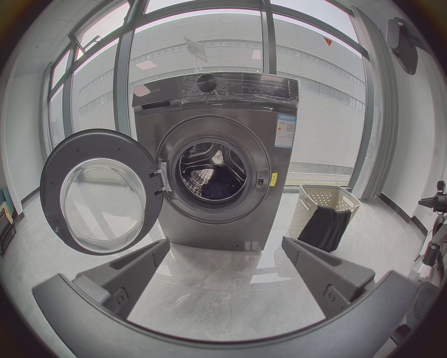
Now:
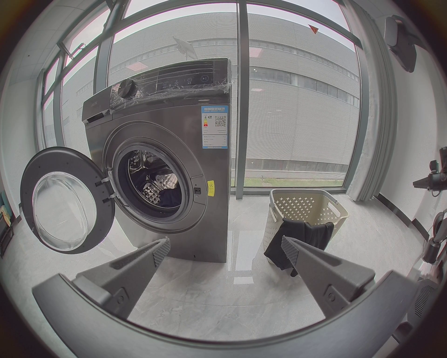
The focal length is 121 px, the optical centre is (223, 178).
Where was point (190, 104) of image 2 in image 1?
[269, 110]
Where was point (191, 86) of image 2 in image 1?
[274, 97]
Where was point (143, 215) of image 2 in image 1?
[195, 207]
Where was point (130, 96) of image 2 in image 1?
[212, 91]
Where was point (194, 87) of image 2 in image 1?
[276, 98]
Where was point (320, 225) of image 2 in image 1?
[342, 212]
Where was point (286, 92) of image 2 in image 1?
[304, 100]
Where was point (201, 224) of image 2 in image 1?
[255, 212]
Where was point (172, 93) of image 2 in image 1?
[257, 99]
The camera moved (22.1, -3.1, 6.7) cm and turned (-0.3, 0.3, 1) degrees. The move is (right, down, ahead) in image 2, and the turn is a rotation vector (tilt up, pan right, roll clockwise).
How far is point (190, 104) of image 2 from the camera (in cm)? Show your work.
In image 1: (269, 110)
Lens distortion: too large to triangulate
Depth ≈ 26.5 cm
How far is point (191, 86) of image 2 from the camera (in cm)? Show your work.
In image 1: (274, 97)
Lens distortion: too large to triangulate
Depth ≈ 23.8 cm
